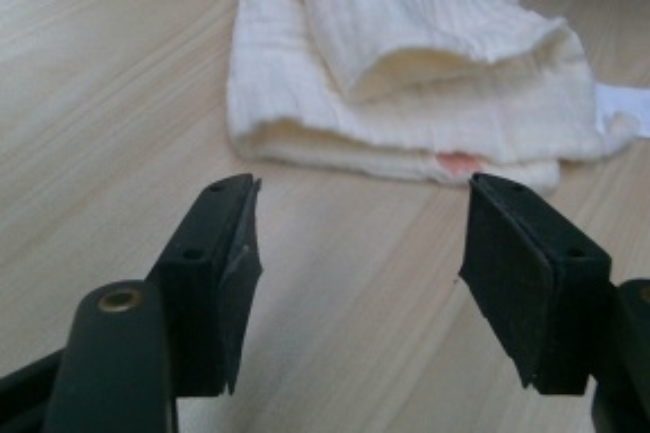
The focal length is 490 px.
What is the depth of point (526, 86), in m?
0.21
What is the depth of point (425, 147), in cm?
18.8
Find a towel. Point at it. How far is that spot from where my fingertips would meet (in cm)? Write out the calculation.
Where the fingertips would meet: at (358, 213), depth ≈ 11.4 cm
Towel: at (405, 80), depth ≈ 19.6 cm
Forward = object depth - fingertip depth = 19.6 - 11.4 = 8.2 cm
Right of the fingertips ≈ 2.6 cm
Down from the fingertips ≈ -4.8 cm
Straight-line distance = sqrt(forward^2 + right^2 + down^2) = sqrt(8.2^2 + 2.6^2 + (-4.8)^2) = 9.9 cm
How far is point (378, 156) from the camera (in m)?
0.18
